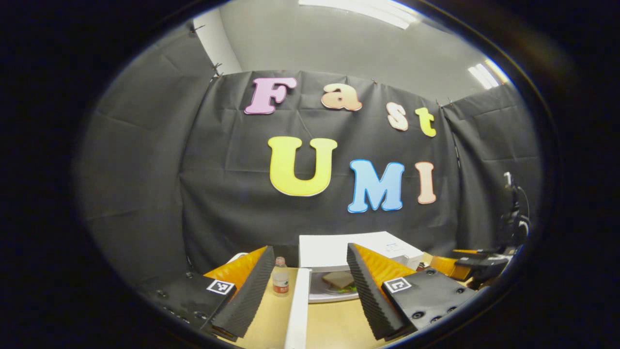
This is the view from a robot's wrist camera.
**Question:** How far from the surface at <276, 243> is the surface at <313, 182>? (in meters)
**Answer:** Best guess: 0.388 m.

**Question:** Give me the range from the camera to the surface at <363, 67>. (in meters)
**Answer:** Close to 1.642 m.

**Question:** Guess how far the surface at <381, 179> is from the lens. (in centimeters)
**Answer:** I'd estimate 81.5 cm.

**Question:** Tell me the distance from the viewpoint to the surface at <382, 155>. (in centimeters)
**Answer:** Approximately 83.2 cm.

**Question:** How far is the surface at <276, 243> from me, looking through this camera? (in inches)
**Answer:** Roughly 26.9 in.

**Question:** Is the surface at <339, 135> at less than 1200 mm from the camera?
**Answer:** Yes

